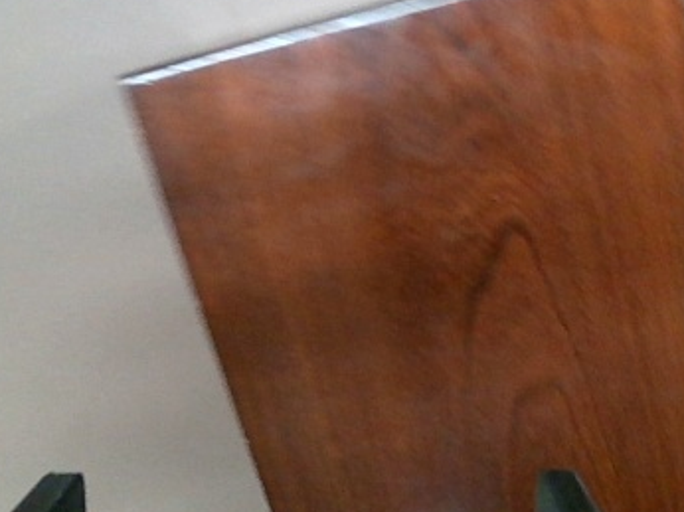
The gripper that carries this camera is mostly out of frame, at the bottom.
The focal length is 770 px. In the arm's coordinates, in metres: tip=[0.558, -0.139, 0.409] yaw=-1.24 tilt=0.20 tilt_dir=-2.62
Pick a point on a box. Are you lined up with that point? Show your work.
Box: at (453, 289)
Where the gripper would land: (320, 207)
Offset right in the picture ≈ 0.064 m
Offset up in the picture ≈ -0.043 m
Picture right, in the arm's axes = (cos(yaw), sin(yaw)) = (cos(-1.24), sin(-1.24)) = (0.325, -0.946)
Picture up, in the arm's axes = (-sin(yaw), cos(yaw)) = (0.946, 0.325)
Move = offset right * picture right + offset up * picture up = 0.064 * (0.325, -0.946) + (-0.043) * (0.946, 0.325) = (-0.020, -0.075) m
Target = tip + move = (0.558, -0.139) + (-0.020, -0.075) = (0.538, -0.214) m
Distance to move = sqrt((-0.020)^2 + (-0.075)^2) = 0.078 m
Lined up (within 0.02 m)? 0.078 >= 0.02, so no
